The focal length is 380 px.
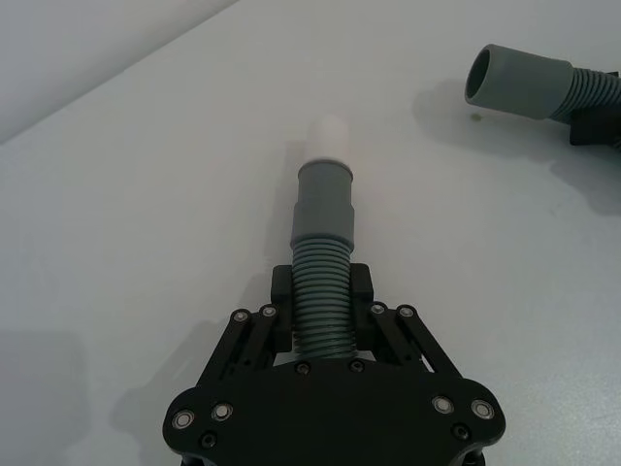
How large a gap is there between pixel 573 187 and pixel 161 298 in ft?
0.625

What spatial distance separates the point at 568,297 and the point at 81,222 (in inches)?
7.65

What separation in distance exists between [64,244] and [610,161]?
25.5 cm

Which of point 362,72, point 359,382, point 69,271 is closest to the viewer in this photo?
point 359,382

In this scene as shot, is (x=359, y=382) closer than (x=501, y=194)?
Yes

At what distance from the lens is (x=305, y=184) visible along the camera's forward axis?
16.1 cm

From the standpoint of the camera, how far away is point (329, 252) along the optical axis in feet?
0.490

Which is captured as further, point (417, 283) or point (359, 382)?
point (417, 283)

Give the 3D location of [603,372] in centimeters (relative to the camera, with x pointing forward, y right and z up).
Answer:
(14.1, 10.9, -5.1)

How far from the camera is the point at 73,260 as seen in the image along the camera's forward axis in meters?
0.139

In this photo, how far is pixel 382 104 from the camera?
0.614 feet

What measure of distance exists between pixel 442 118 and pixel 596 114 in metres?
0.065

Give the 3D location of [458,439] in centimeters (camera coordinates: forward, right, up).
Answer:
(8.5, 3.3, -4.6)

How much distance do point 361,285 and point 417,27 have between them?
16.4 centimetres

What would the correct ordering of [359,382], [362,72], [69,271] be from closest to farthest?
[359,382], [69,271], [362,72]

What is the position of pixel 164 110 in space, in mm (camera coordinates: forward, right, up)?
(171, -65, 56)

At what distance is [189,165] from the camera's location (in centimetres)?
16.2

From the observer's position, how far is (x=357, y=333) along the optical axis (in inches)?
5.34

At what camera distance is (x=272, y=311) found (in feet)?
0.455

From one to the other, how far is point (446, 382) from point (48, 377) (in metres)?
0.123

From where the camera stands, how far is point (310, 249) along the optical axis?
14.9cm

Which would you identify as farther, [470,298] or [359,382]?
[470,298]

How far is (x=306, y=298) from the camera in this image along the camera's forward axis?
0.143 m
